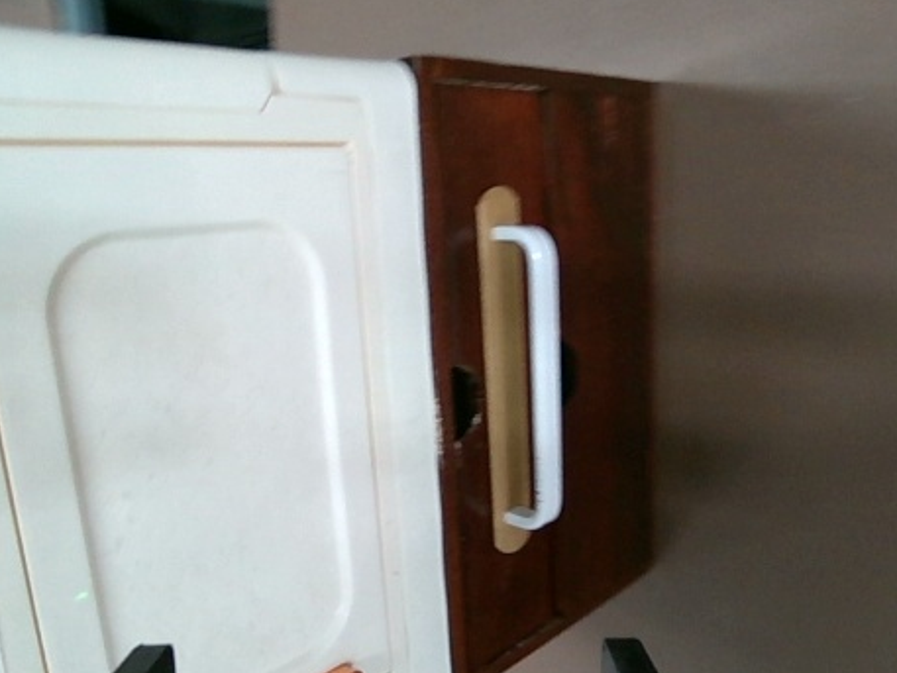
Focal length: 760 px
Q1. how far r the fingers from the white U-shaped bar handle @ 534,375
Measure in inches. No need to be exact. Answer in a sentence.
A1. I estimate 10 in.

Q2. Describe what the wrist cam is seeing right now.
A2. A white molded panel with a rounded recessed rectangle fills the left side, next to a dark reddish-brown wooden piece. A white bar handle on a tan backing strip is mounted on the wood. The right side is a plain brownish surface, and two dark gripper tips show at the bottom edge.

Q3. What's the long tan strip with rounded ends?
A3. It's the backing plate that the white handle is mounted on.

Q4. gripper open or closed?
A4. Open, tips are apart

